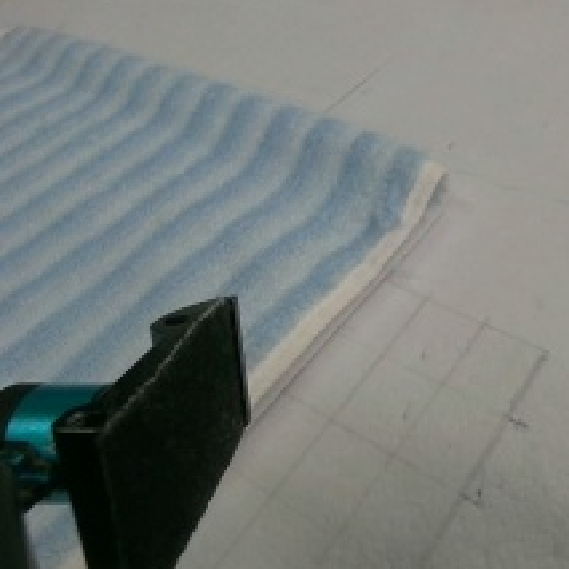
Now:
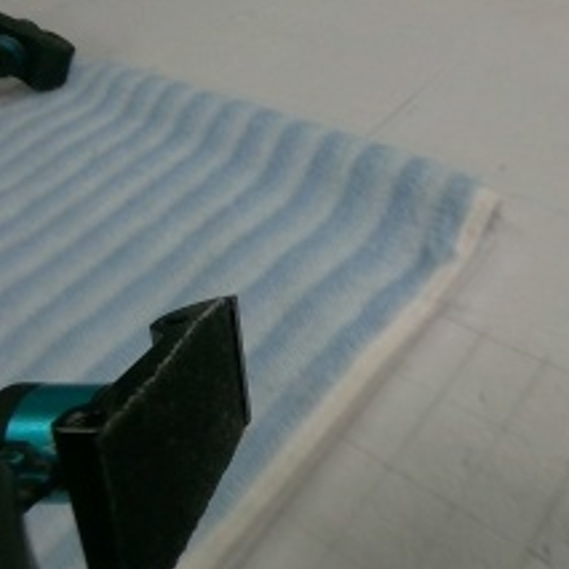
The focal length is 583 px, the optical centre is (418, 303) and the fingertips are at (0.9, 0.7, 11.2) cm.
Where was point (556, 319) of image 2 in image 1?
[496, 284]
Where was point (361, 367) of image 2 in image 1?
[307, 326]
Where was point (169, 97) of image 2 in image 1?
[122, 70]
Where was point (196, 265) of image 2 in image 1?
[145, 231]
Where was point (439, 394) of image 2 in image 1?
[382, 351]
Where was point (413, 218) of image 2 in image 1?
[362, 189]
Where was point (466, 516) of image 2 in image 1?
[403, 464]
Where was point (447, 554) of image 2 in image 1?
[384, 499]
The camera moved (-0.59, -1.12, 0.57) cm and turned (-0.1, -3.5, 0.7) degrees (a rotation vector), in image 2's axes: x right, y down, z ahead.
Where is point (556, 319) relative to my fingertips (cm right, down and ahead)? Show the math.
Match in image 1: (496, 284)
Lens distortion: small
Corrected for the turn = (496, 284) rotated by (0.1, 3.5, -0.7) degrees = (532, 282)
Shift in y = 282 - 319 = -37 px
Pixels from centre = 282 - 303 = -21 px
Depth = (focal length × move down - pixels from centre × move ahead) / shift = (583 × (-1.12) - (-21) × 0.57) / (-37) = (-652.96 - (-11.97)) / (-37) = -640.99 / (-37) = 17.3 cm
Right of the camera = (x - centre x) × depth / focal length = (556 - 418) × 17.3 / 583 = 4.1 cm
Down from the camera = (y - centre y) × depth / focal length = (319 - 303) × 17.3 / 583 = 0.5 cm
From the fingertips = (right, down, depth) - fingertips = (4.1, 0.5, 17.3) - (0.9, 0.7, 11.2) = (3.2, -0.2, 6.1) cm
Between the fingers? no
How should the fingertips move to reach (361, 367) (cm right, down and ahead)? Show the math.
Match in image 1: (307, 326)
Lens distortion: small
Corrected for the turn = (307, 326) rotated by (0.1, 3.5, -0.7) degrees = (344, 326)
Shift in y = 326 - 367 = -41 px
Pixels from centre = 326 - 303 = 23 px
Depth = (focal length × move down - pixels from centre × move ahead) / shift = (583 × (-1.12) - 23 × 0.57) / (-41) = (-652.96 - 13.11) / (-41) = -666.07 / (-41) = 16.2 cm
Right of the camera = (x - centre x) × depth / focal length = (361 - 418) × 16.2 / 583 = -1.6 cm
Down from the camera = (y - centre y) × depth / focal length = (367 - 303) × 16.2 / 583 = 1.8 cm
From the fingertips = (right, down, depth) - fingertips = (-1.6, 1.8, 16.2) - (0.9, 0.7, 11.2) = (-2.5, 1.1, 5.0) cm
Between the fingers? no
